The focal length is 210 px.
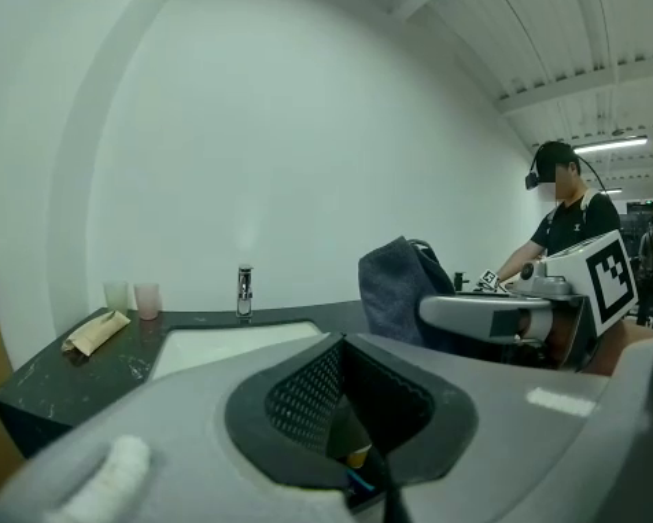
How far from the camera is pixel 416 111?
996mm

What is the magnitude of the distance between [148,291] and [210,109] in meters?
0.63

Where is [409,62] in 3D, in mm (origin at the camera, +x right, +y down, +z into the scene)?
(548, -1321, 950)

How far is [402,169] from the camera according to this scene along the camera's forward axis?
97.3cm

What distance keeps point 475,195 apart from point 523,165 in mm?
2003

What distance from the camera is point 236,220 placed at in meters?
0.67

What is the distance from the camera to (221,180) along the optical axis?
0.62 metres

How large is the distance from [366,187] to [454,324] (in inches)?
33.14

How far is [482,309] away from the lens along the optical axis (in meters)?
0.13

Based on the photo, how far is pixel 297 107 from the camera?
2.296ft

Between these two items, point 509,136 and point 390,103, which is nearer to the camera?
point 390,103

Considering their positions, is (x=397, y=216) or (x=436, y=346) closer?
(x=436, y=346)

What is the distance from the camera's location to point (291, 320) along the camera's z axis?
67.2 cm

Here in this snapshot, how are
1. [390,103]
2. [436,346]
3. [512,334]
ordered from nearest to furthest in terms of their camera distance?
[512,334] → [436,346] → [390,103]

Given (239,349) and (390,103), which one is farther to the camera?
(390,103)

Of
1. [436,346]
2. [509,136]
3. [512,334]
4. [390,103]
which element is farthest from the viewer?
[509,136]

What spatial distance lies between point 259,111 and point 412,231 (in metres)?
0.91

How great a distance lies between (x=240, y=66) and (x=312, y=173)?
0.53 metres

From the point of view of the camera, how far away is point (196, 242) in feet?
2.01

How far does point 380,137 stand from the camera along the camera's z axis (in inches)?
35.15

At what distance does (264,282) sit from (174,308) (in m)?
0.31

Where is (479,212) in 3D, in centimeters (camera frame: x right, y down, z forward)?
(122.9, -37.2, 138.9)

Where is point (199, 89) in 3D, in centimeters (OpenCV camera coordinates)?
(-46.3, -58.8, 52.4)
